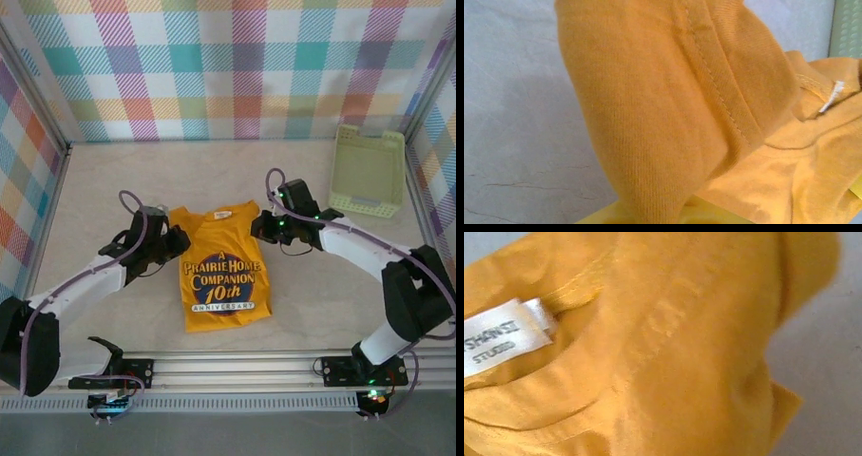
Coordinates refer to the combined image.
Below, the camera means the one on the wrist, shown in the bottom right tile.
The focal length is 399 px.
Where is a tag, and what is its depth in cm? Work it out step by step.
Position in the image: (490, 338)
Edges: (485, 311), (506, 361)
Span in pixels = √((506 - 485)² + (361 - 311)²) = 54 px
Real span ≈ 1.7 cm
Depth = focal length · real span / span in pixels = 399 · 1.7 / 54 = 12.6 cm
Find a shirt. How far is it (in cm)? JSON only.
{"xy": [617, 356], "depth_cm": 9.9}
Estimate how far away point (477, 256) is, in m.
0.427
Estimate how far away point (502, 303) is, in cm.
11.4
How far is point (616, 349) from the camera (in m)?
0.098
